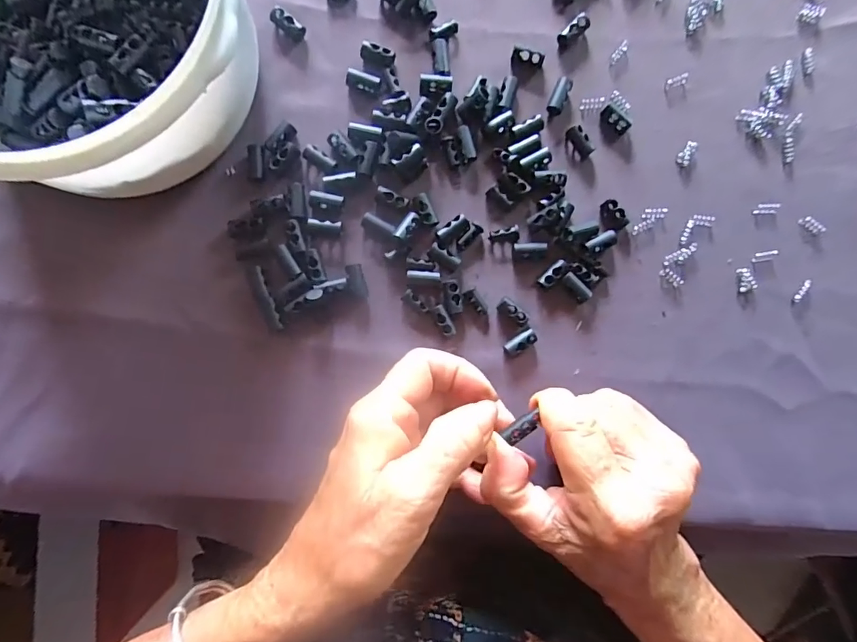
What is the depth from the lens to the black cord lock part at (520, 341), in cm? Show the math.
Edges: (504, 352), (535, 333)
Real size across the line of sight ≈ 2.1 cm
Apparent size = √((535 − 504)² + (352 − 333)²) = 36 px
Focal length ≈ 460 px
Distance = focal length × real size ÷ apparent size = 460 × 2.1 ÷ 36 = 26.8 cm
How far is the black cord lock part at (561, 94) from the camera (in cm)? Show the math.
Edges: (568, 77), (550, 118)
Real size across the line of sight ≈ 2.5 cm
Apparent size = √((568 − 550)² + (118 − 77)²) = 45 px
Distance = focal length × real size ÷ apparent size = 460 × 2.5 ÷ 45 = 25.6 cm
